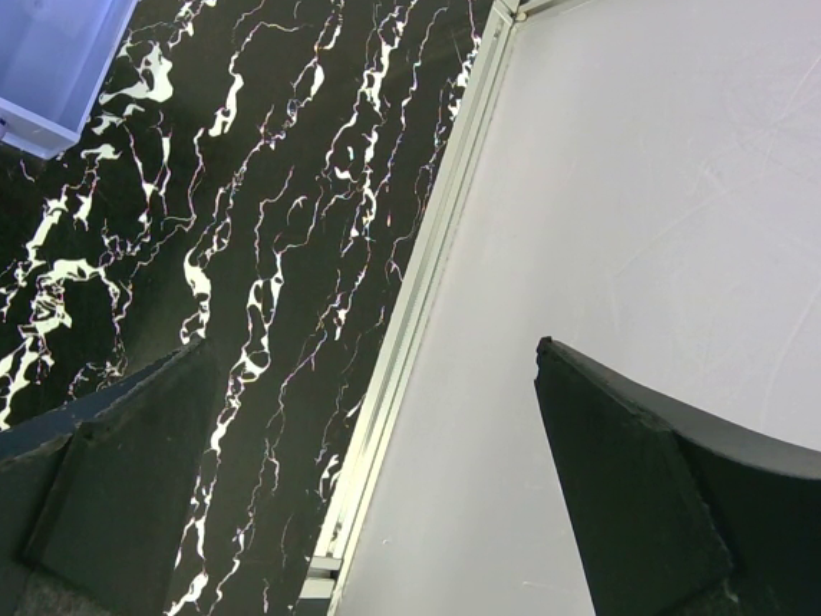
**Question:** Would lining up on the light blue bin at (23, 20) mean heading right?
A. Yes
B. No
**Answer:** B

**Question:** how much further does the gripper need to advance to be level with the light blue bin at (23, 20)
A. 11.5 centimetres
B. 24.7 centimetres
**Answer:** B

